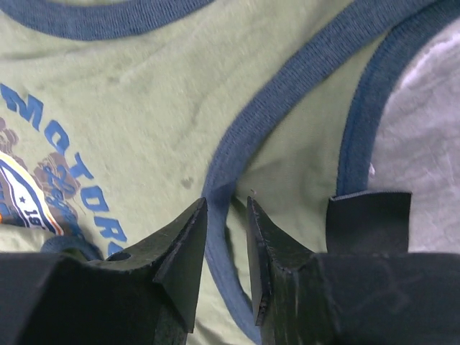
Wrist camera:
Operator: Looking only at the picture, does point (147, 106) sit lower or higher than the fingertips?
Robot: Higher
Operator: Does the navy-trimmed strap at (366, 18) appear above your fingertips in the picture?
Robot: Yes
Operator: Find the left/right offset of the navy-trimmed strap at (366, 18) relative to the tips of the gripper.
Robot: Right 58 mm
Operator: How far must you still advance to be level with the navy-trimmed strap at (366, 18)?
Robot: 39 mm
